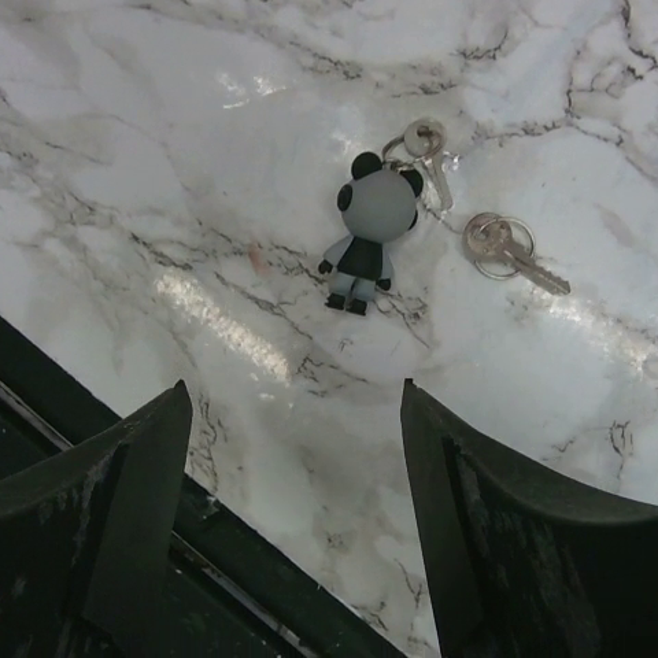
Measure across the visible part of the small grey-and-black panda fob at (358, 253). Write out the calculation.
Real size ≈ 5.3 cm
Edge pixels: (337, 308), (391, 169)
Size in the image = sqrt((391 - 337)^2 + (308 - 169)^2) = 149 px
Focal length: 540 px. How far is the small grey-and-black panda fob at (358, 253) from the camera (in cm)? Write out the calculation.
Distance = focal length * real size / size in the image = 540 * 5.3 / 149 = 19.2 cm
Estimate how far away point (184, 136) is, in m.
0.219
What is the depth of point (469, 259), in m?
0.204
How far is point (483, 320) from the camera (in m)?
0.205
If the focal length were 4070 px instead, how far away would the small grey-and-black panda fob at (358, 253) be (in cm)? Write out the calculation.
Distance = focal length * real size / size in the image = 4070 * 5.3 / 149 = 144.8 cm
